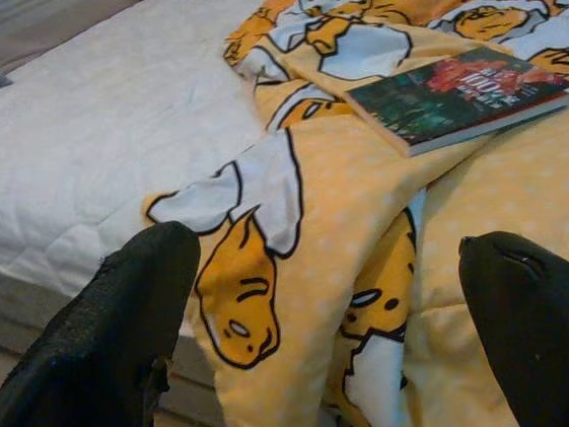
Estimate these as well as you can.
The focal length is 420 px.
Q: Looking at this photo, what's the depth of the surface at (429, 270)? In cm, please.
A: That's 34.5 cm.
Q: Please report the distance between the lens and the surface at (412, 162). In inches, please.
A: The surface at (412, 162) sits about 15.0 in away.
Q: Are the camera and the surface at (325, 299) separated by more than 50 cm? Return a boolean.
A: false
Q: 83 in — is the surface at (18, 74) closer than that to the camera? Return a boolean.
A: true
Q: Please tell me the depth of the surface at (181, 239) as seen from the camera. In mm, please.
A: Roughly 93 mm.
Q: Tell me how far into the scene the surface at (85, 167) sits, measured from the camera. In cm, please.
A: That's 65.4 cm.
